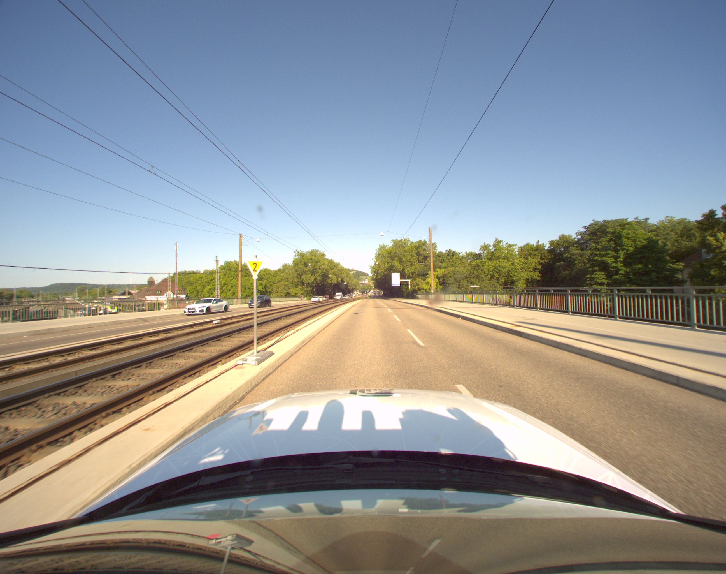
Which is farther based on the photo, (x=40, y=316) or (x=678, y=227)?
(x=678, y=227)

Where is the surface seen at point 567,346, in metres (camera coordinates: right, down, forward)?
(4.75, 1.44, 6.47)

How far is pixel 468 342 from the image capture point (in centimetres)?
740

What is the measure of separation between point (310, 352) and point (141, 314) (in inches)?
863

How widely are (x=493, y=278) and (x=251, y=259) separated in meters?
51.4

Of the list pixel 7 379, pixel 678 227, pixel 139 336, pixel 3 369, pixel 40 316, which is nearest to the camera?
pixel 7 379

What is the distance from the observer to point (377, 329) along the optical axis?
10.2m

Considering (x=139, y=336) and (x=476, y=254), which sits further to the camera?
(x=476, y=254)

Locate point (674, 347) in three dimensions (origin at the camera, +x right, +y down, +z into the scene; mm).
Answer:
(6318, 1265, 5609)

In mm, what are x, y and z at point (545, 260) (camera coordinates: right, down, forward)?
(35788, -4928, 54691)

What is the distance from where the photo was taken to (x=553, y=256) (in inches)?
2144

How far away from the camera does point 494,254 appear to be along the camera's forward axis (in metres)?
55.2

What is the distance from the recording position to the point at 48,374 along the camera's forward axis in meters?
4.59

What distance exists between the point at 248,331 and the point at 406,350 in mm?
6630

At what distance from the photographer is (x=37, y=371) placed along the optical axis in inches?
202

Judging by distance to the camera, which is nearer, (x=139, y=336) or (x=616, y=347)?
(x=616, y=347)

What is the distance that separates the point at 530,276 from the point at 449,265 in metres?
15.6

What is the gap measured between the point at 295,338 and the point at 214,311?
66.5 feet

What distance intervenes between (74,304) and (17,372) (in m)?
19.6

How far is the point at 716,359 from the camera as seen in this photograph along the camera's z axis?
4658mm

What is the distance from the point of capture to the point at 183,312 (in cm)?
2330

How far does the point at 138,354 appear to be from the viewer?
20.5ft

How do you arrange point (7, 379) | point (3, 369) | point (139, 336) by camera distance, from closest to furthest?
1. point (7, 379)
2. point (3, 369)
3. point (139, 336)
